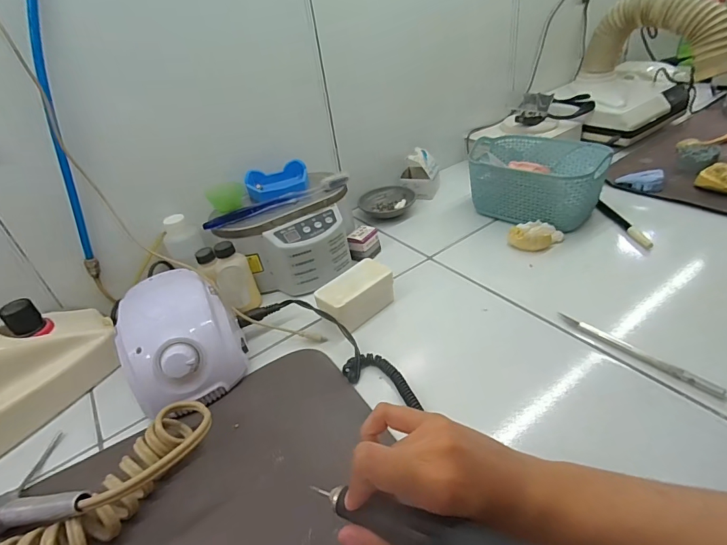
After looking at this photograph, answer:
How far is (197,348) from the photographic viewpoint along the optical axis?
14.72 inches

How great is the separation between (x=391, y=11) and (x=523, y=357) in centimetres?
64.3

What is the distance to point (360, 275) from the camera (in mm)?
446

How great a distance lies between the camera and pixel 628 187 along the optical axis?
600 mm

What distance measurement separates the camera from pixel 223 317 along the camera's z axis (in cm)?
40.5

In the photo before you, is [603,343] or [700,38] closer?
[603,343]

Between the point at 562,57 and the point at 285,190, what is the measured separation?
645mm

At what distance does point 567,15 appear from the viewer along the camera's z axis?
30.18 inches

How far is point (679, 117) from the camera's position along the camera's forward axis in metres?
0.770

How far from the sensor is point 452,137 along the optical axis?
2.459 feet

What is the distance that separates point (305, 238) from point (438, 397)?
0.487 m

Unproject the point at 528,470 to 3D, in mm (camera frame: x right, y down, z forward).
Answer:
(99, 119, 250)

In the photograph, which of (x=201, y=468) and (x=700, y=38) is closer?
(x=201, y=468)

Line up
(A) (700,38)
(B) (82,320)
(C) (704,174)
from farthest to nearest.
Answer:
(A) (700,38)
(C) (704,174)
(B) (82,320)

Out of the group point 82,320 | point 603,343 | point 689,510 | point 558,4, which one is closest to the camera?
point 689,510

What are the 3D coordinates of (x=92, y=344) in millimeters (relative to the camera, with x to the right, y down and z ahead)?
(-276, 73, 422)

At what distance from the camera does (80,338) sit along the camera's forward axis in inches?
16.48

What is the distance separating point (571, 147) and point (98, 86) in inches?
27.92

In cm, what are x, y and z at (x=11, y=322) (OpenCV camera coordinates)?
(-33.7, 4.8, 39.8)

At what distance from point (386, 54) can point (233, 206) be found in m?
0.420

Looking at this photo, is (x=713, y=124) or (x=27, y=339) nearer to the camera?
(x=27, y=339)

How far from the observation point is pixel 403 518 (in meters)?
0.215

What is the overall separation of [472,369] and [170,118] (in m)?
0.712
